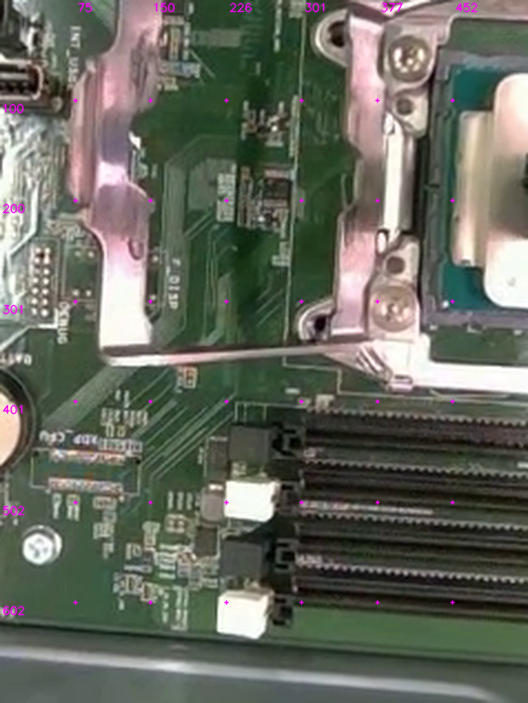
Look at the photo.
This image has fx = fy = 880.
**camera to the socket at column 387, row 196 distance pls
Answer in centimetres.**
roughly 16.2 cm

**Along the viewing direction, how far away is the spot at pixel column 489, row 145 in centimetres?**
roughly 16.0 cm

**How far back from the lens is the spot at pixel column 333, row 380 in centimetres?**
roughly 17.2 cm

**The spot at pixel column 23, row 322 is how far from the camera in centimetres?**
roughly 17.1 cm

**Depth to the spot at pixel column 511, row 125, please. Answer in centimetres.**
roughly 15.9 cm

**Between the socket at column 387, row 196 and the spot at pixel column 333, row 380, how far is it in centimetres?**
roughly 3.7 cm

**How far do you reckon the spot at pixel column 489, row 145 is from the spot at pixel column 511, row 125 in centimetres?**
roughly 0.5 cm

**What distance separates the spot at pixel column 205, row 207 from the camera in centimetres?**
roughly 16.8 cm

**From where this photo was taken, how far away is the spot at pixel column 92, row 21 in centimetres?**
roughly 16.3 cm

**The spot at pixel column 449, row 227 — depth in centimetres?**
roughly 16.4 cm

